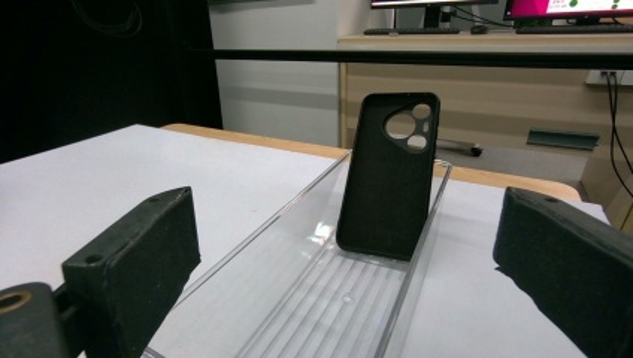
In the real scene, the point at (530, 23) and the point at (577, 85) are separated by 49.0 cm, point to point.
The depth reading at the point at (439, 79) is 134.0 cm.
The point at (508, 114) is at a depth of 127.5 cm.
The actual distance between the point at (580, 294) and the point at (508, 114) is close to 142.7 cm.
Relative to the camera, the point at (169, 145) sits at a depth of 58.5 cm.
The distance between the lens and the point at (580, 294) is 6.7 cm.
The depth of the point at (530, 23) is 144.7 cm.
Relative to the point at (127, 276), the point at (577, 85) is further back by 107.0 cm.
